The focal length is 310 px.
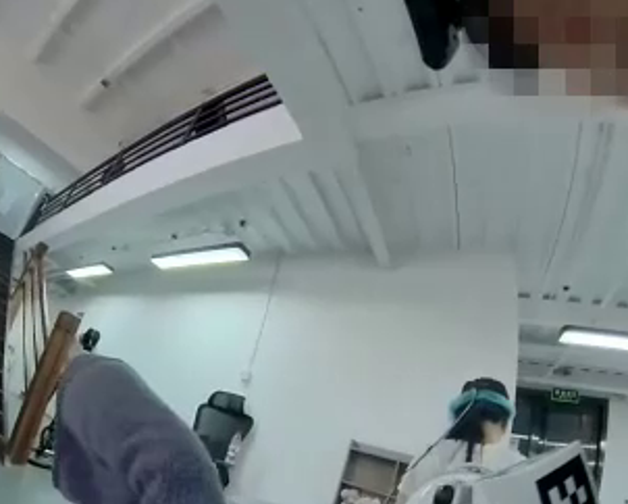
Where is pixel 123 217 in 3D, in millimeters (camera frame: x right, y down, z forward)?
(-1683, -401, 2579)

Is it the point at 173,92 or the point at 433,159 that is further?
the point at 173,92

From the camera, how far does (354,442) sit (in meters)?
1.831

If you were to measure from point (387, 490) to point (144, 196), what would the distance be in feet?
8.881

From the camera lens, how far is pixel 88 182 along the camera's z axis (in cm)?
404.3

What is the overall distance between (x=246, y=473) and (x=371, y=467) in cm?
94.4

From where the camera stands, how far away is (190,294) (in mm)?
3345

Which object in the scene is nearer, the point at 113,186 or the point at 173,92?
the point at 113,186

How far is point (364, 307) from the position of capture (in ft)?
8.366

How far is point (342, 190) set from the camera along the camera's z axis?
241.7 cm

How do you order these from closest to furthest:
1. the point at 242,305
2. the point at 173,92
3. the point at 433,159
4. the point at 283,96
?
the point at 283,96
the point at 433,159
the point at 242,305
the point at 173,92

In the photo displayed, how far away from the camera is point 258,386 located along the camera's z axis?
7.835 ft

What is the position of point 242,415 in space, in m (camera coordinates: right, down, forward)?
(-0.501, 1.256, 2.178)

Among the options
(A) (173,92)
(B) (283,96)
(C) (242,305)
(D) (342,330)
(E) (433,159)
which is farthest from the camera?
(A) (173,92)

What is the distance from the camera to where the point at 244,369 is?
2535mm

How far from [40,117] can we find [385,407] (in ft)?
25.578

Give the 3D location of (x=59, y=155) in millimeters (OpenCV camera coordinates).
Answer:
(-5072, -2450, 5362)

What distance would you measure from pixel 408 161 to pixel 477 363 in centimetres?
133.0

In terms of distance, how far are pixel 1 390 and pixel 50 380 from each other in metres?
0.755

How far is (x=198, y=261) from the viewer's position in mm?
2790

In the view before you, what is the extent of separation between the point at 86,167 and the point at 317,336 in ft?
21.439

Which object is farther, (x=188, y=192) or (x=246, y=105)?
(x=246, y=105)

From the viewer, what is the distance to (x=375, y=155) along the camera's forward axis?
6.892 feet
